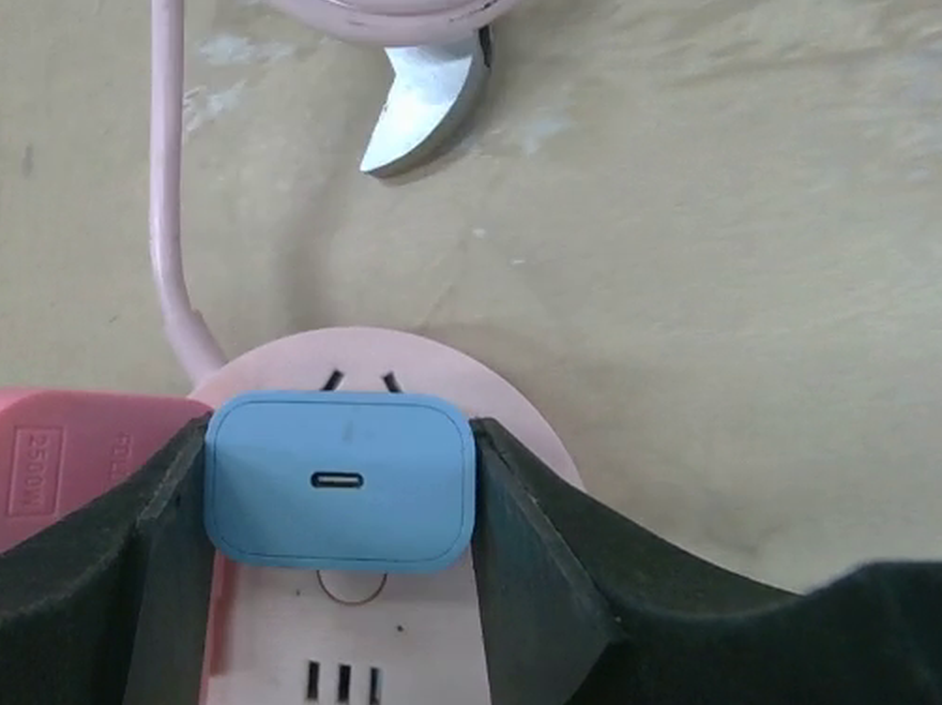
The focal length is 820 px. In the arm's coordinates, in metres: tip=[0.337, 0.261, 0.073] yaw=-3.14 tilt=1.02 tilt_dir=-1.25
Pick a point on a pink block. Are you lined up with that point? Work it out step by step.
Pink block: at (34, 460)
Where the gripper would land if it went straight down: (345, 455)
Error right in the image ≈ -0.037 m
Error up in the image ≈ 0.000 m
Image right, in the arm's axes = (cos(yaw), sin(yaw)) = (cos(-3.14), sin(-3.14)) = (-1.000, -0.002)
Image up, in the arm's axes = (-sin(yaw), cos(yaw)) = (0.002, -1.000)
Move = error right × image right + error up × image up = -0.037 × (-1.000, -0.002) + 0.000 × (0.002, -1.000) = (0.037, 0.000) m
New position = tip + move = (0.337, 0.261) + (0.037, 0.000) = (0.374, 0.261) m
Distance to move = √(0.037² + 0.000²) = 0.037 m
Lined up (within 0.02 m)? 0.037 ≥ 0.02, so no
